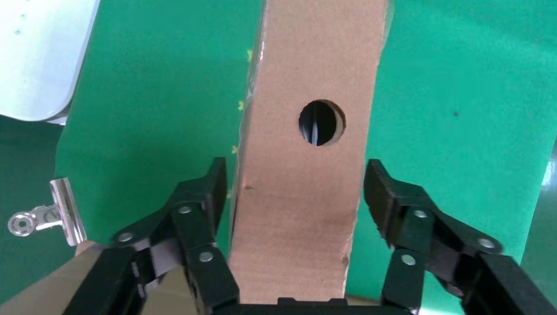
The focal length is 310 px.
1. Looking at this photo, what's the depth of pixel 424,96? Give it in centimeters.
Pixel 424,96 sits about 39.1 centimeters away.
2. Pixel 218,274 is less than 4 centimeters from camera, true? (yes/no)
No
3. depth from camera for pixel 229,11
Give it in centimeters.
Pixel 229,11 sits about 36.7 centimeters away.
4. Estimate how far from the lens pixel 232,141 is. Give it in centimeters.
About 36.9 centimeters from the camera.
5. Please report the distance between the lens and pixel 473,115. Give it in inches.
Looks like 15.5 inches.
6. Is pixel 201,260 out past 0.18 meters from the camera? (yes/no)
No
